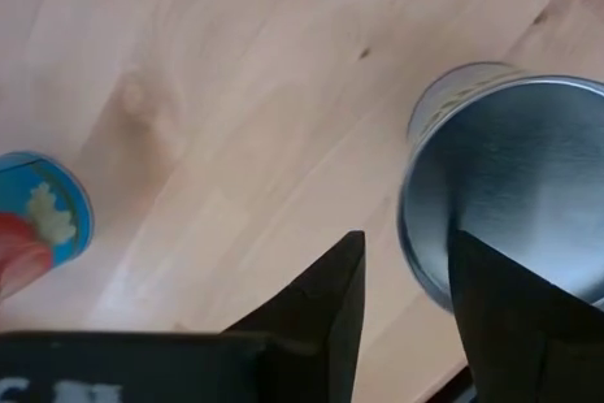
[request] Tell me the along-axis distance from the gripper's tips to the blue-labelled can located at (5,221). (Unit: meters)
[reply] 0.07 meters
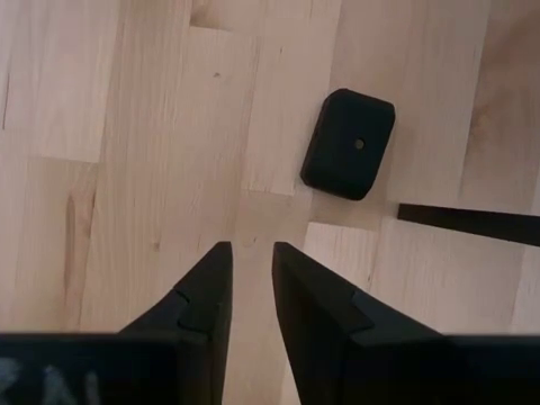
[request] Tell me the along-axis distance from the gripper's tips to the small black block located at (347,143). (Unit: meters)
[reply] 0.12 meters
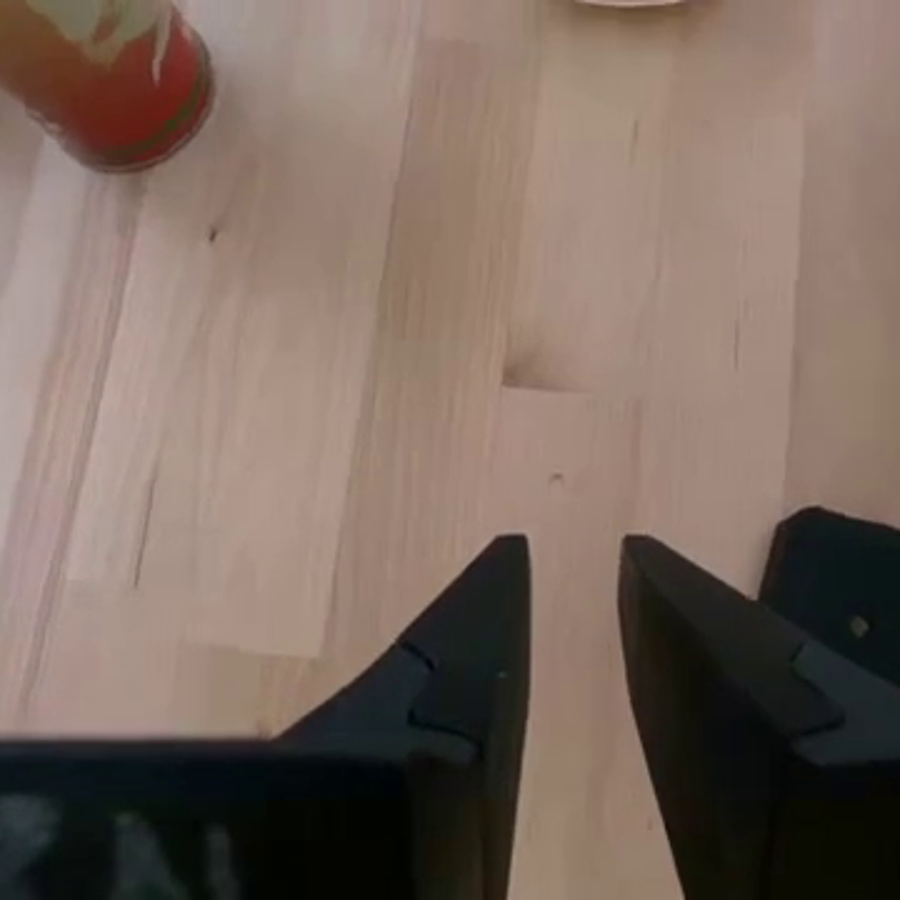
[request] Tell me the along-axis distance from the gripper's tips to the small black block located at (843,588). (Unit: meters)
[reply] 0.11 meters
